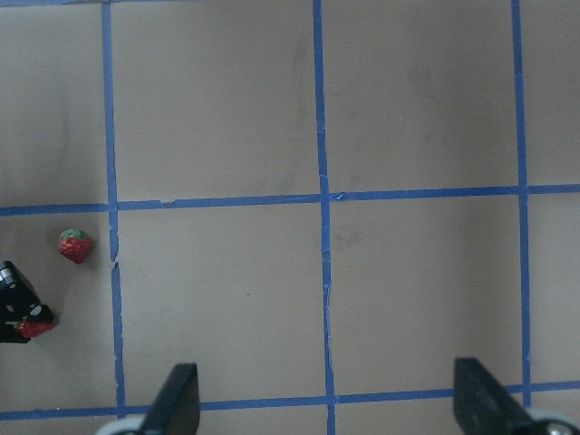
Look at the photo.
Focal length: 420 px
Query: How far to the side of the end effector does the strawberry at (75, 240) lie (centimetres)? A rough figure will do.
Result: 25 centimetres to the left or so.
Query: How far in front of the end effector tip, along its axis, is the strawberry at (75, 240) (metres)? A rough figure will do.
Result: It's 0.29 metres.
